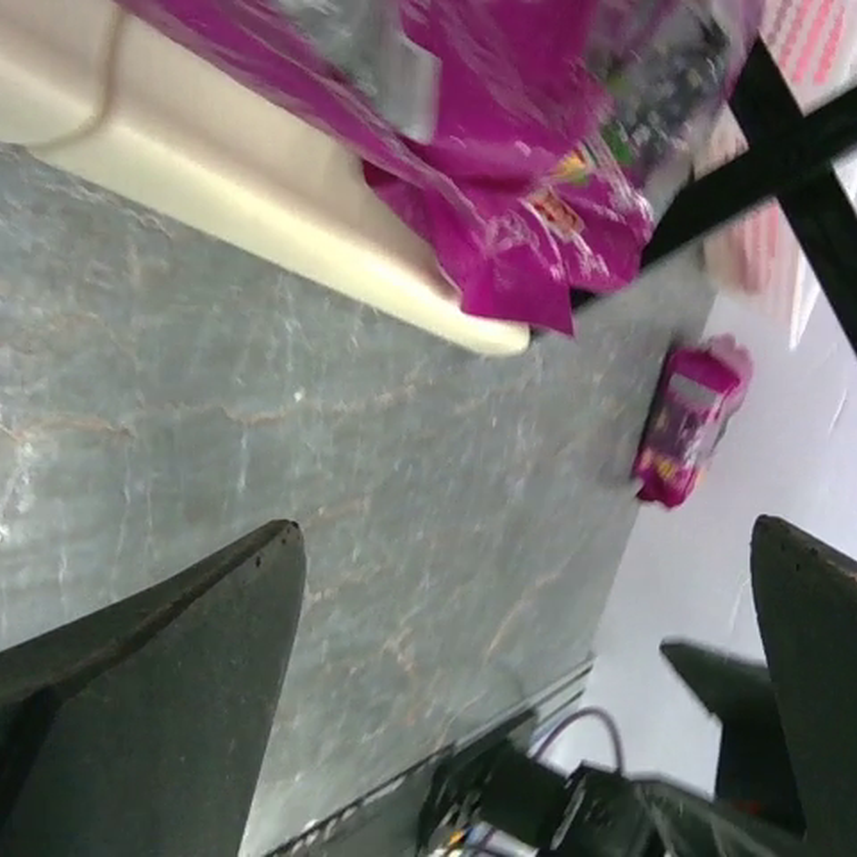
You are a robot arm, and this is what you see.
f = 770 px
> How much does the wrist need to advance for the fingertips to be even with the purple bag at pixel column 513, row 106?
Looks like 8.0 cm.
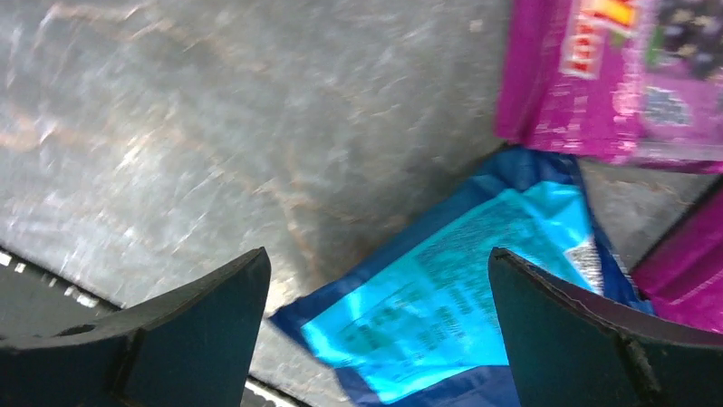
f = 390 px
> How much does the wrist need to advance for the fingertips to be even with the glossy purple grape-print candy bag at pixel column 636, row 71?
Looks like 6.5 cm.
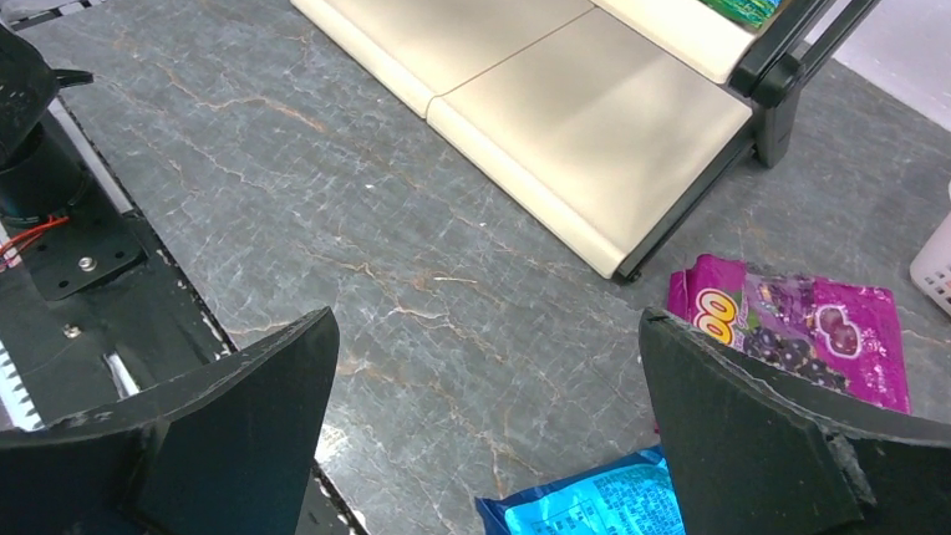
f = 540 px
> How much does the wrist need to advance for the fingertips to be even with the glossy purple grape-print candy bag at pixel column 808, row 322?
Looks like 12.6 cm.
